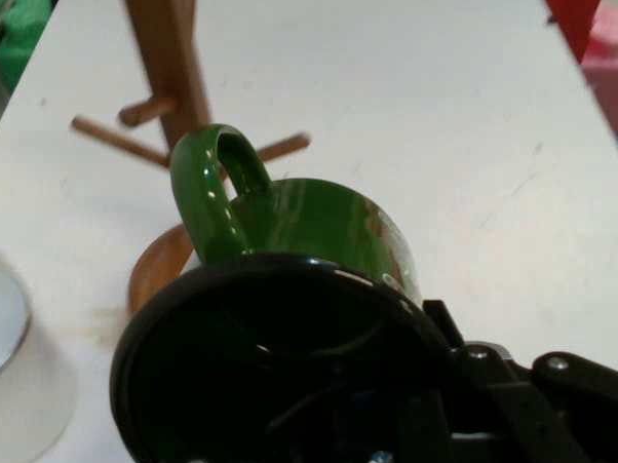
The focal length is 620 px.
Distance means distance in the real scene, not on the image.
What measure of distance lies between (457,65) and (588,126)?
0.15m

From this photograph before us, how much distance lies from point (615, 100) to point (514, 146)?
668 millimetres

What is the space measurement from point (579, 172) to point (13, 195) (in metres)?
0.51

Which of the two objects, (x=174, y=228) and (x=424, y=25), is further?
(x=424, y=25)

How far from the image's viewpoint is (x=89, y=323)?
47.2cm

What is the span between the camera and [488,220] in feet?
1.69

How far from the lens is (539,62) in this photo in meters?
0.66

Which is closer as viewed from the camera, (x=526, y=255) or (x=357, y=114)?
(x=526, y=255)

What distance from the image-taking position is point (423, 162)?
0.57 metres

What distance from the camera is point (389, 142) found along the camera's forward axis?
0.59 m

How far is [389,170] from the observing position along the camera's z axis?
1.844 feet

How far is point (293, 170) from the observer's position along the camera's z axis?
1.871 feet

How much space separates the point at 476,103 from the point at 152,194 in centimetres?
32.6

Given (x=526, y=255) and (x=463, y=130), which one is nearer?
(x=526, y=255)

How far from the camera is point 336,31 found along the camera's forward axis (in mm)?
721

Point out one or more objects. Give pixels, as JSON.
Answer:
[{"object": "green mug", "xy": [316, 223]}]

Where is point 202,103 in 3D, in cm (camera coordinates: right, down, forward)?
(-5.6, -6.7, 32.6)

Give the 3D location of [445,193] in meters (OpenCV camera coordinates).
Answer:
(0.118, -0.033, 0.538)
